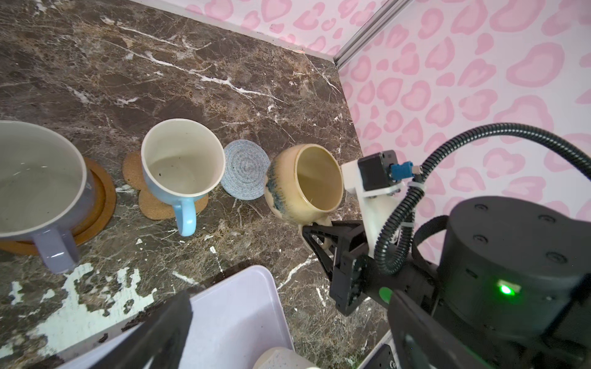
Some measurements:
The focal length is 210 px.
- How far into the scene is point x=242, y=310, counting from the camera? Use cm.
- 31.8 cm
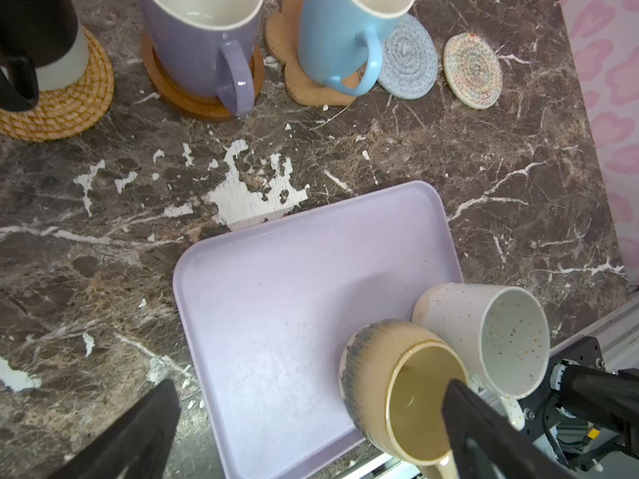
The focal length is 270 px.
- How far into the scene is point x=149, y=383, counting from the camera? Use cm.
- 22.1 cm
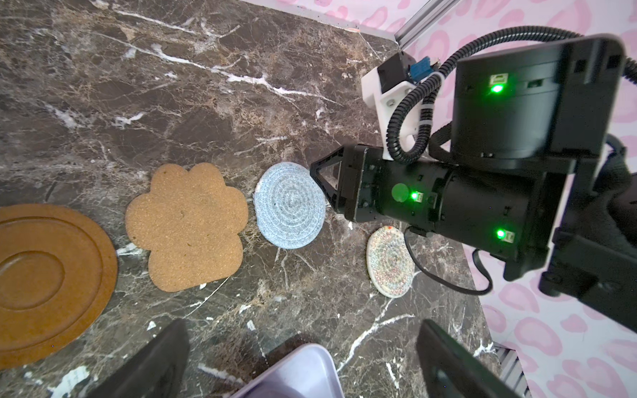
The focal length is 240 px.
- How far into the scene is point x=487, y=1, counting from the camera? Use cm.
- 49.5 cm
